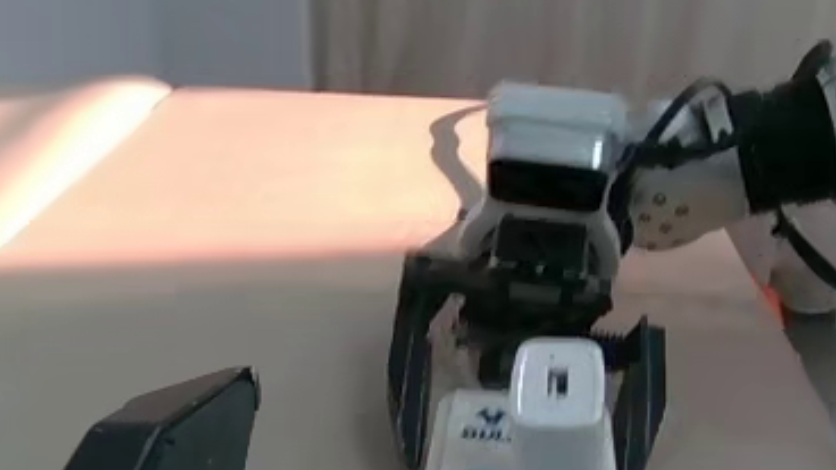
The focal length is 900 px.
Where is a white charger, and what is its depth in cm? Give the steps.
Position in the image: (559, 375)
Opposite edges: (512, 451), (605, 451)
Size in the image = 605 − 512 = 93 px
Actual size ≈ 2.2 cm
Distance = focal length × actual size / size in the image = 900 × 2.2 / 93 = 21.3 cm
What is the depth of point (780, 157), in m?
0.357
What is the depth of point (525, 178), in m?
0.311
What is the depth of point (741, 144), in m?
0.358
